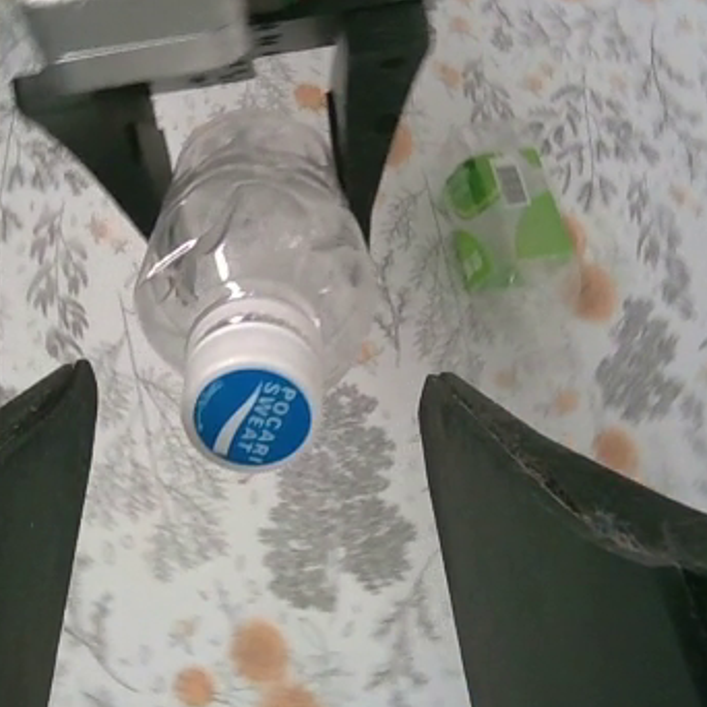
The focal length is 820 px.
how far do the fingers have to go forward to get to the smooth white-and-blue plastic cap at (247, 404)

About 0.3 inches

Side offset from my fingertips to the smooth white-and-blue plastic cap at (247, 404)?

Left by 0.1 inches

